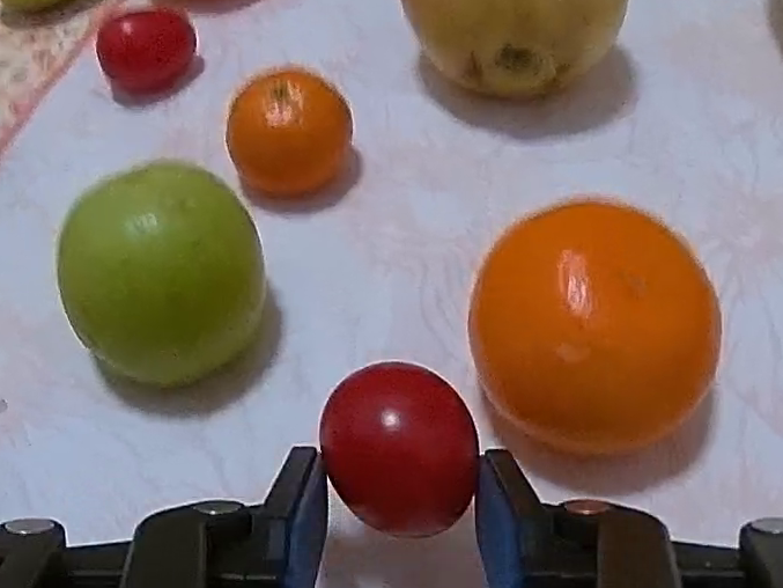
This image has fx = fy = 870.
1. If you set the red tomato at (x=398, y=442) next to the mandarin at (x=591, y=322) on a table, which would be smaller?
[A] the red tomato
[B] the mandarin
[A] the red tomato
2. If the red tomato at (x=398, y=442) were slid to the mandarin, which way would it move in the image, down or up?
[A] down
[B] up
[B] up
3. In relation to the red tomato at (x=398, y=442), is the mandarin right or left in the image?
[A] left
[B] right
[B] right
